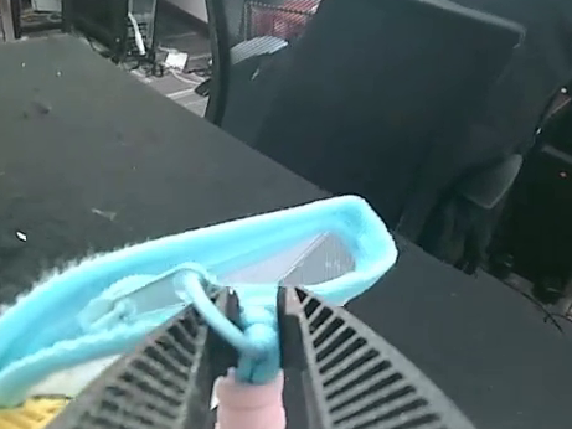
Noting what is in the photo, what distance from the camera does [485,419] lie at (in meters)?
0.378

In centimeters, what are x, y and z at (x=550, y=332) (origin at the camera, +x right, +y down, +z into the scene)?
(21.5, 9.6, 45.8)

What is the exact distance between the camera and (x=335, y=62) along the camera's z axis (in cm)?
73.9

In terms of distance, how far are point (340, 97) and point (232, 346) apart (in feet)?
2.206

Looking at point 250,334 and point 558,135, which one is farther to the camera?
point 558,135

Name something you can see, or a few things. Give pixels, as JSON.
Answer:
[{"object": "blue pull cord", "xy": [232, 337]}]

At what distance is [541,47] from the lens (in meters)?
0.702

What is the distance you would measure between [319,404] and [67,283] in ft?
0.306

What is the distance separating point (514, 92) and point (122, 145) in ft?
1.651

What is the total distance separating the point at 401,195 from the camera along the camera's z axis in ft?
2.576

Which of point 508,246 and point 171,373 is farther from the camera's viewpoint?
point 508,246

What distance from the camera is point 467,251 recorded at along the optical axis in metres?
0.916

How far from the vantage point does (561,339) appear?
454mm

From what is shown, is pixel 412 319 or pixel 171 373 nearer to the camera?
pixel 171 373

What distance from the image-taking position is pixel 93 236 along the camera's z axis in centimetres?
43.7

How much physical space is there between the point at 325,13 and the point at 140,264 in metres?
0.616

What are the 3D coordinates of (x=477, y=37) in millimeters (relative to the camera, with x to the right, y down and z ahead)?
(211, -195, 614)

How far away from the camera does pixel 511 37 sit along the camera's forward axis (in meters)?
0.600
